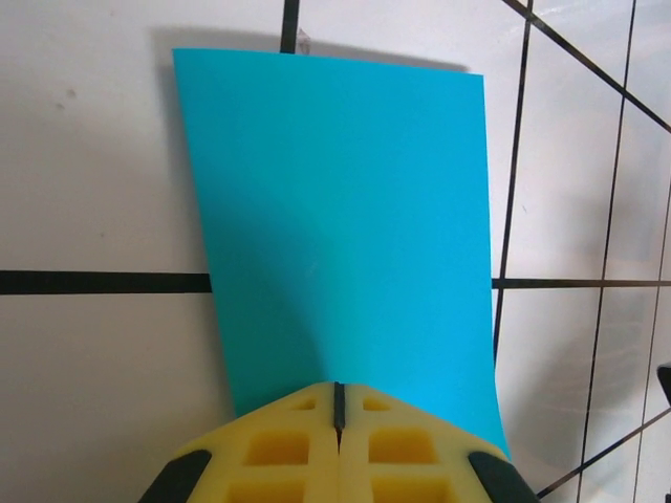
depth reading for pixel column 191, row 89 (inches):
3.1
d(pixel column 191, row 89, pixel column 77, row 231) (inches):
1.3
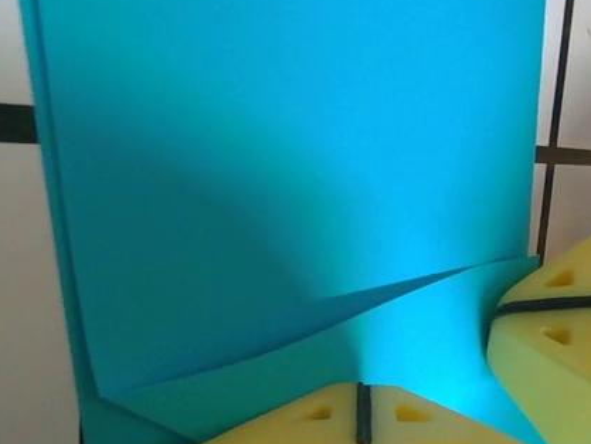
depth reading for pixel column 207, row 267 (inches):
3.0
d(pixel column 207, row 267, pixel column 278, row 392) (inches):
0.9
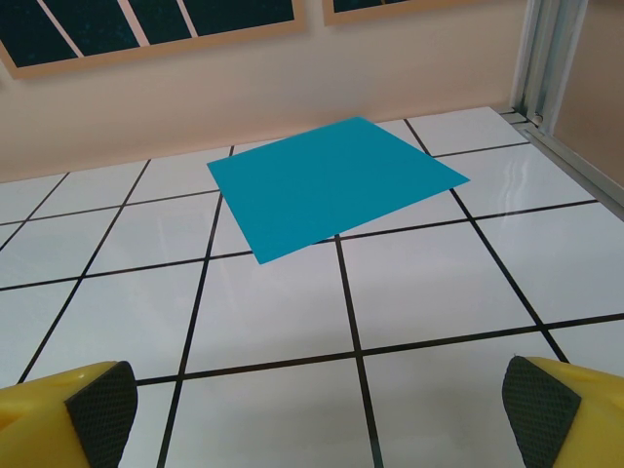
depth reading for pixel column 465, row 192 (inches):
12.4
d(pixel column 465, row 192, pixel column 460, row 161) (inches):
2.1
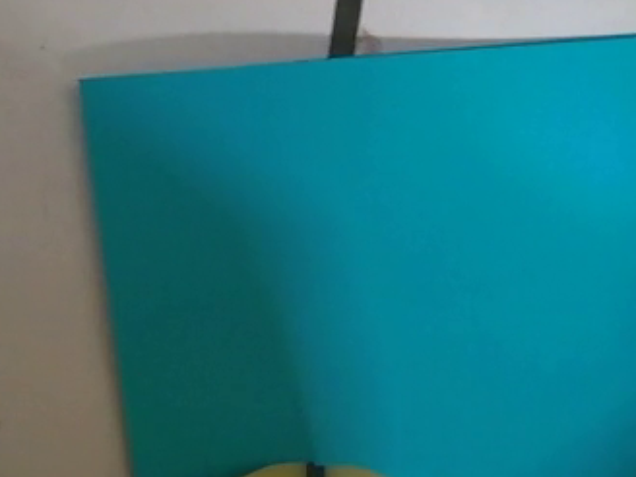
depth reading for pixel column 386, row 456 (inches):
4.1
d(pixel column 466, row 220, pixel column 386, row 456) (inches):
1.3
